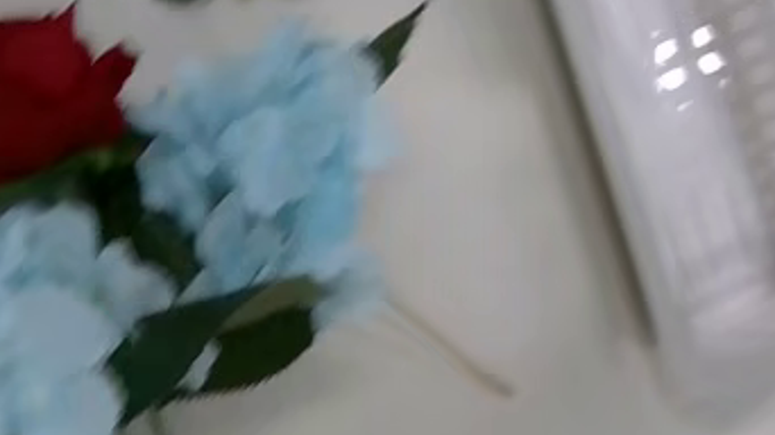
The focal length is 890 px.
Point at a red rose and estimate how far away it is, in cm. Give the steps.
Position in the image: (3, 103)
Endpoints: (22, 21), (30, 173)
Size in pixels = sqrt((30 - 22)**2 + (173 - 21)**2) = 152 px
True size ~ 5.6 cm
Depth = focal length * true size / size in pixels = 890 * 5.6 / 152 = 32.8 cm
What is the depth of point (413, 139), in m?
0.533
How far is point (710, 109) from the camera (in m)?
0.745
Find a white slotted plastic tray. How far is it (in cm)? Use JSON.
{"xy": [746, 148], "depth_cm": 77.1}
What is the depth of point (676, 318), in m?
0.605
